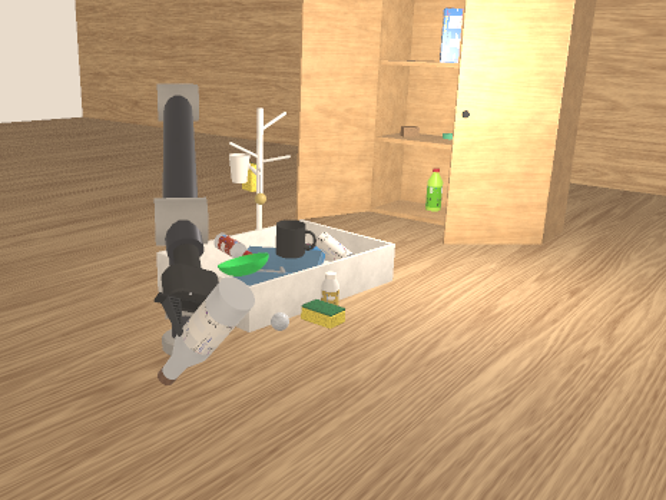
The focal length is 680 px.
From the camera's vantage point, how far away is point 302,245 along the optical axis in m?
2.079

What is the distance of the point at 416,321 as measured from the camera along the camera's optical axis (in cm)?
182.5

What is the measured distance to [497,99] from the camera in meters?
2.427

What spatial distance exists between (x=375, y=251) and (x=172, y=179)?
91.7cm

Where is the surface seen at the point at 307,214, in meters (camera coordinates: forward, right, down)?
(2.851, -0.109, -0.151)

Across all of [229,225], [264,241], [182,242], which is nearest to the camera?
[182,242]

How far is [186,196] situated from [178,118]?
0.944ft

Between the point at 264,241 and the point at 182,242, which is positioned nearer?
the point at 182,242

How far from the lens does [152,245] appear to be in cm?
239.7

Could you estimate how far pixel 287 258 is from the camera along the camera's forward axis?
2.145 m

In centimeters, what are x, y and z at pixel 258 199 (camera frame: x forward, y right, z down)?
(226.3, -25.0, -16.8)

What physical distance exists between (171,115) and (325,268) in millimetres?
652

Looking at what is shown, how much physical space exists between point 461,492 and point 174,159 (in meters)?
0.786

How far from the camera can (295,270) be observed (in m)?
2.153

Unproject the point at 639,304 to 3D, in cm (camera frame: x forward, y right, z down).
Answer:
(203.0, 89.3, 15.9)

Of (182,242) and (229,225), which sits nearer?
(182,242)

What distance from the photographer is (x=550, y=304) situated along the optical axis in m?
1.997

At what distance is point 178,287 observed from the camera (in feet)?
3.419

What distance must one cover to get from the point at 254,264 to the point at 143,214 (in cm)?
119.9

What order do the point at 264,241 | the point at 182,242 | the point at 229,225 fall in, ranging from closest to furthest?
the point at 182,242 → the point at 264,241 → the point at 229,225

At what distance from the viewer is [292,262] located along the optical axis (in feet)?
7.044

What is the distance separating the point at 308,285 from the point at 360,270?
8.65 inches
